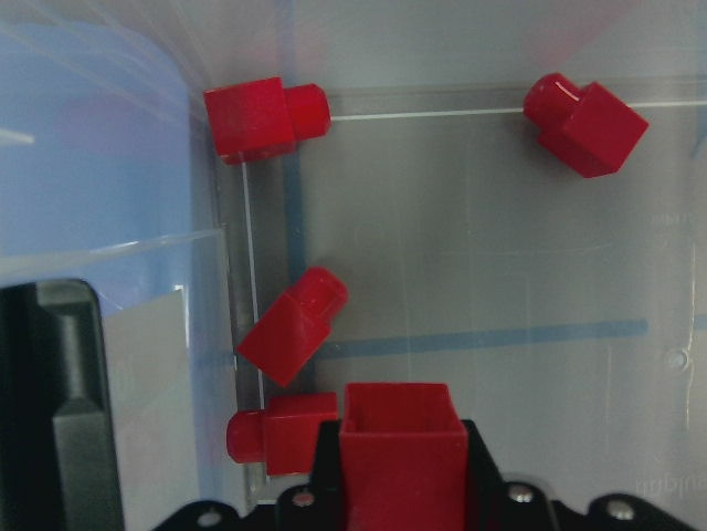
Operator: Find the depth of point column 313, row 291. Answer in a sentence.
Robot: It's roughly 25.5 centimeters from the lens.
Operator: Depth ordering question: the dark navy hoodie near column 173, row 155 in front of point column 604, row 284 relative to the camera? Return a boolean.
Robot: I can't answer that: there isn't a dark navy hoodie in the photo.
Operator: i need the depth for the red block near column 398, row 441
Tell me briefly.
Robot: Somewhere near 13.2 centimeters.
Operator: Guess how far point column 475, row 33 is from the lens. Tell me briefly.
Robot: Looks like 22.6 centimeters.
